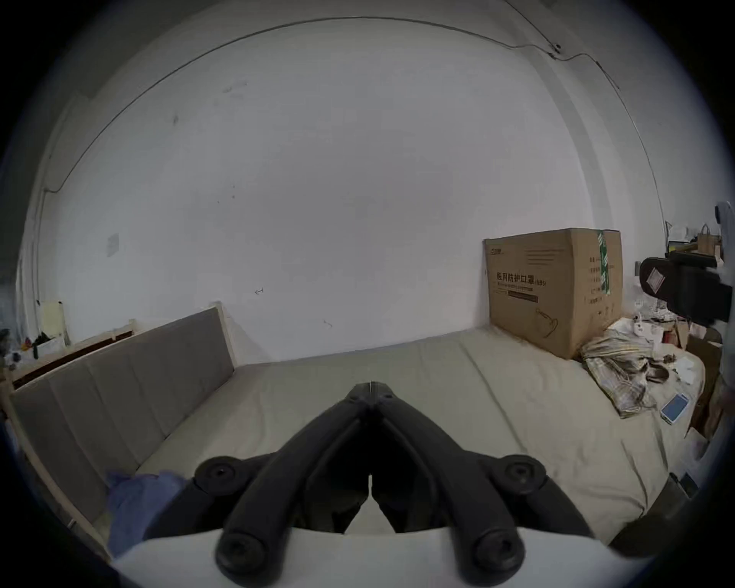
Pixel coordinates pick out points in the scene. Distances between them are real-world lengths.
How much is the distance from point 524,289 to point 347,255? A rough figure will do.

870mm

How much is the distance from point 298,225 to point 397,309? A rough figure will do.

665mm

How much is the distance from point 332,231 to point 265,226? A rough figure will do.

357mm

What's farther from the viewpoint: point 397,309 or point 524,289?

point 397,309

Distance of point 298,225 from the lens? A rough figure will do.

1025mm

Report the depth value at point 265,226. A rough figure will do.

1007mm

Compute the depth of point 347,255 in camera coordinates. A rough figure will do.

1069mm

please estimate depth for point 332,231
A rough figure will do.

1046mm

